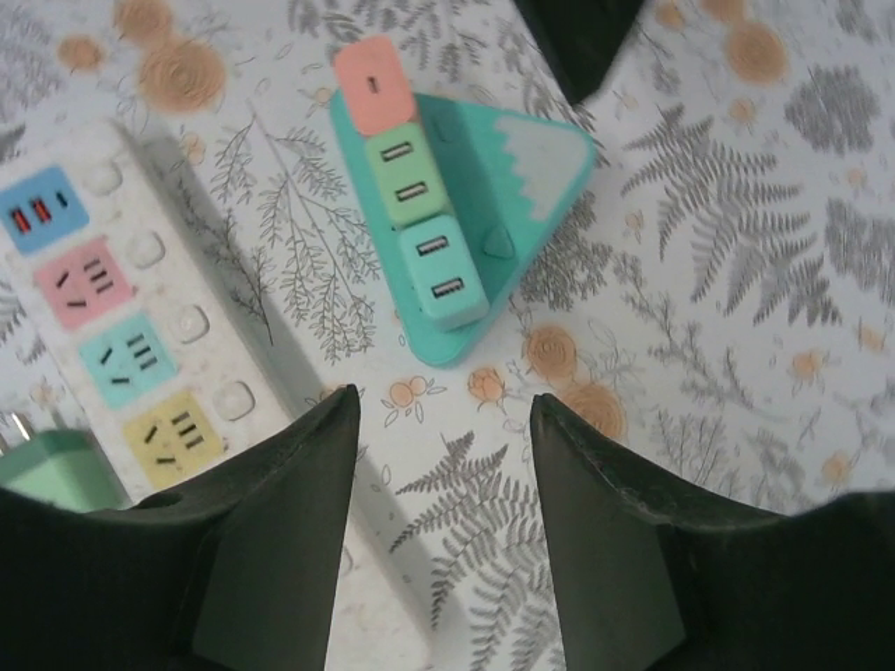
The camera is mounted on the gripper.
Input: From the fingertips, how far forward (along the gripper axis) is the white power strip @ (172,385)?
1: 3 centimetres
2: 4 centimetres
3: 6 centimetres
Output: 3
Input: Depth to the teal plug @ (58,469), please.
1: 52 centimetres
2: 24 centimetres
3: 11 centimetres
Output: 2
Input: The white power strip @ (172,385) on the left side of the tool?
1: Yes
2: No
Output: 1
